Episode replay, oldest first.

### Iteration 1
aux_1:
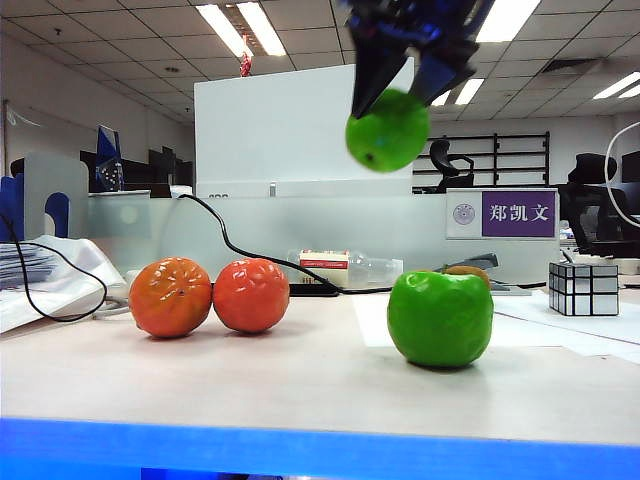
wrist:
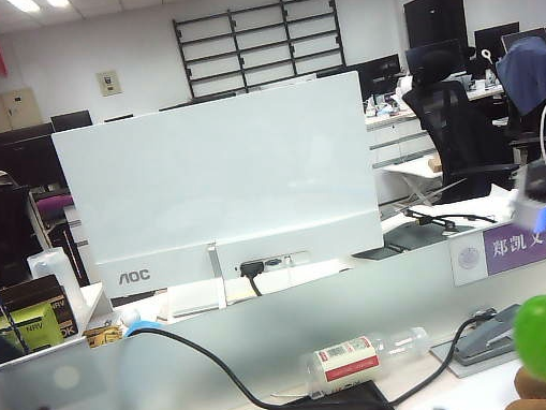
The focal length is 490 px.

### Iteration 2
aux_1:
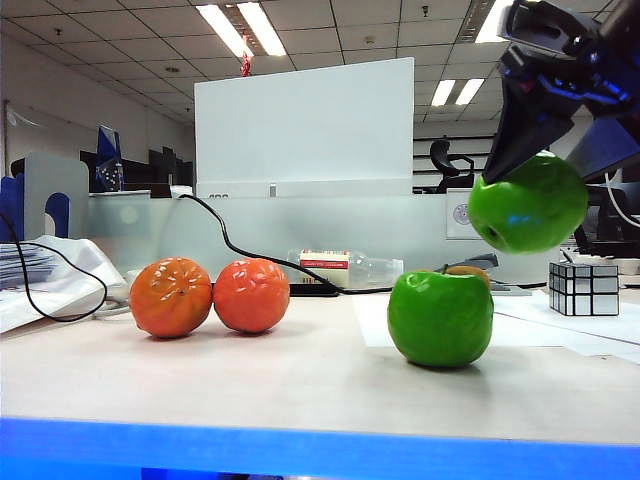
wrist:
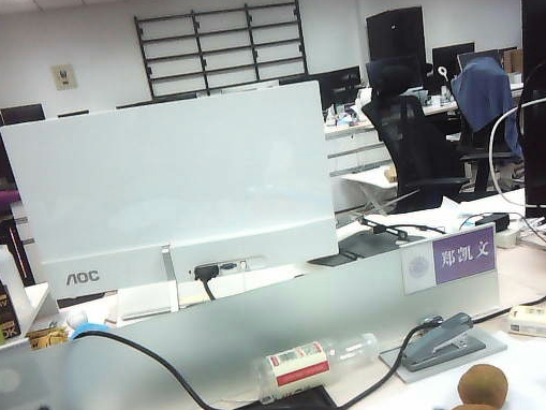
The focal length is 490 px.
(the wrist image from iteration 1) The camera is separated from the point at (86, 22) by 6.47 m.
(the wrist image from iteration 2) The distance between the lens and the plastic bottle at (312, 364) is 0.72 m.
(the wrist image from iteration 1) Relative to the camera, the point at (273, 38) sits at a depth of 6.72 m.
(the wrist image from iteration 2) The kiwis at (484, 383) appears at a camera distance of 0.61 m.
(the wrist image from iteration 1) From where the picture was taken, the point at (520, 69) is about 3.33 m away.
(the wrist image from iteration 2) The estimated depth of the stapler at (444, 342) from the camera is 0.74 m.
